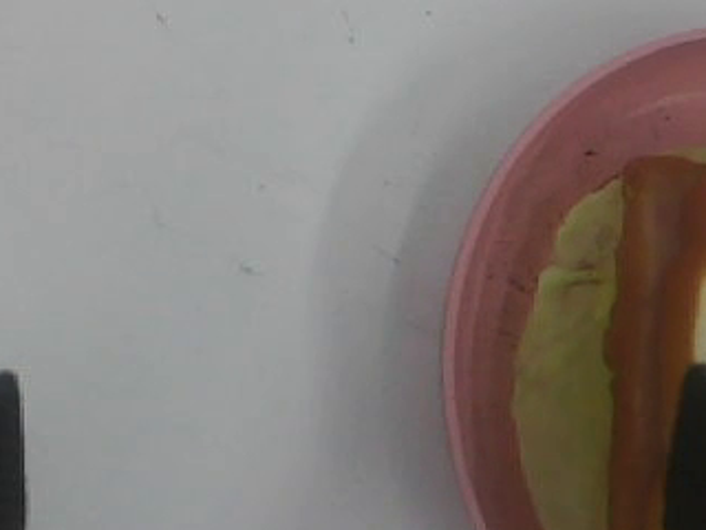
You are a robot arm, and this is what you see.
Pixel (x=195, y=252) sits 0.329 metres from the camera.
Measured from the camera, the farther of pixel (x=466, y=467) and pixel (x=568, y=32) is pixel (x=568, y=32).
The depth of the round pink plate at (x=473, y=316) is 0.322 metres.
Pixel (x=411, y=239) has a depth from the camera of 0.340 metres.
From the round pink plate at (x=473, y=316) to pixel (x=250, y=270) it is 0.067 metres.
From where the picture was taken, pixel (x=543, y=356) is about 0.322 metres away.
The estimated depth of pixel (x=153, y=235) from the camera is 0.328 metres.
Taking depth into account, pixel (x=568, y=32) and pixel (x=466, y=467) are 0.147 metres apart.
